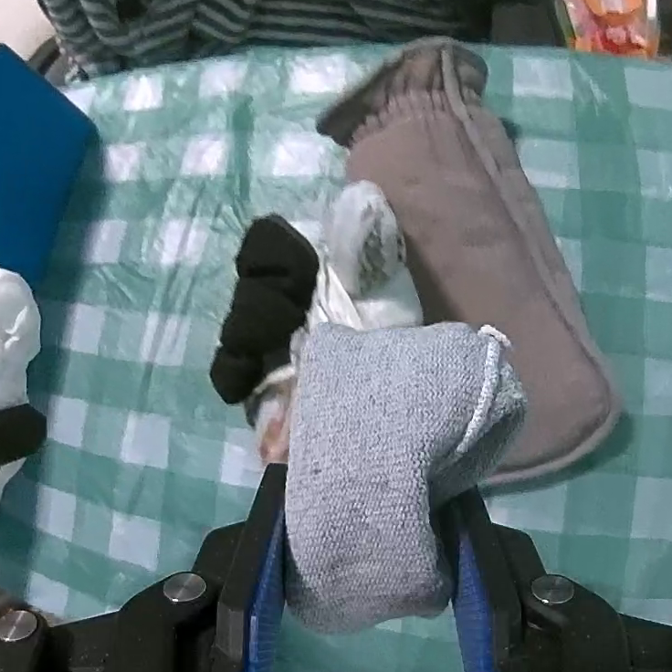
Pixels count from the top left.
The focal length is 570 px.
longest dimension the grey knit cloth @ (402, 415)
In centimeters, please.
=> ~5.7 cm
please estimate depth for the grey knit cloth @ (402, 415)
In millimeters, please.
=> ~100 mm
